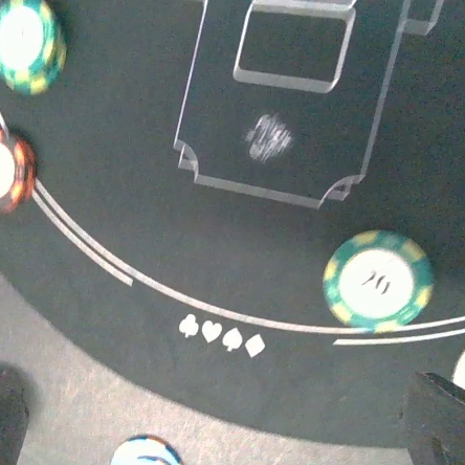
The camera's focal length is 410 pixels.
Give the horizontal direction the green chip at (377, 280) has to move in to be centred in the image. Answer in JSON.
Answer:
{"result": "left"}
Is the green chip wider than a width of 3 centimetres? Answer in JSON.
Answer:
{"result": true}
